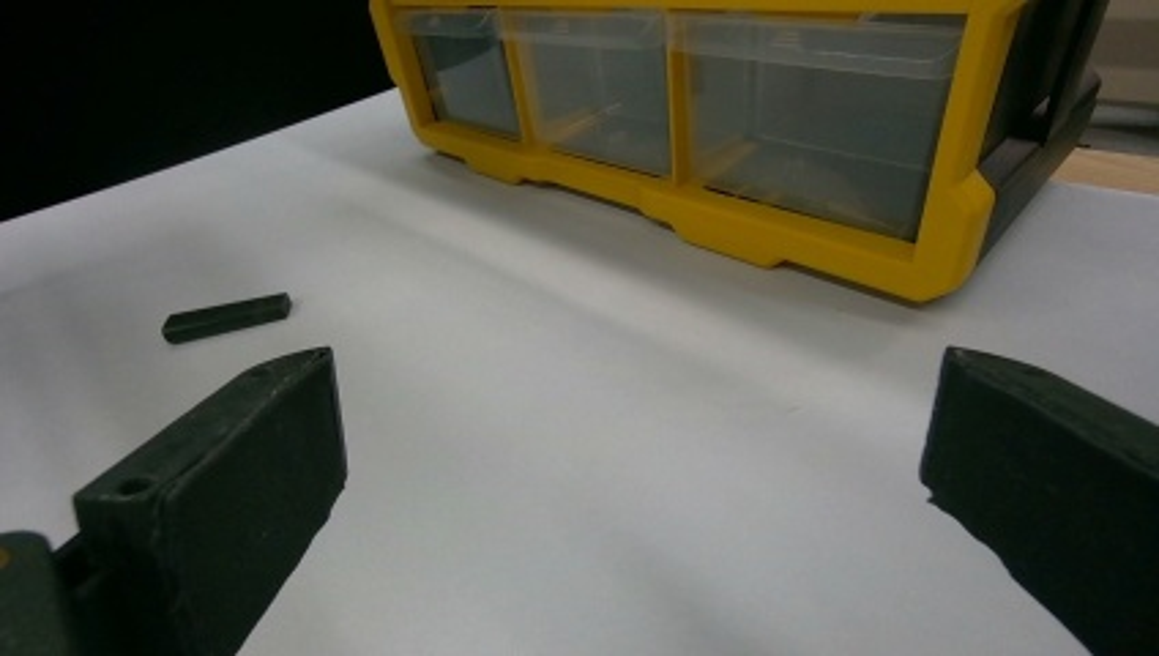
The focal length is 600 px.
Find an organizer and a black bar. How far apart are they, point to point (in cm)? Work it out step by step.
Organizer: at (805, 247), depth ~ 24.9 cm
Black bar: at (228, 321), depth ~ 29.8 cm
Gap in the image plane ~ 27.3 cm
Depth gap = 29.8 - 24.9 = 4.9 cm
Total distance = sqrt(gap in the image plane**2 + depth gap**2) = sqrt(27.3**2 + 4.9**2) = 27.7 cm
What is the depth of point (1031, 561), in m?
0.08
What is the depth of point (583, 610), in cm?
15.9
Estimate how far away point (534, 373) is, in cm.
24.1
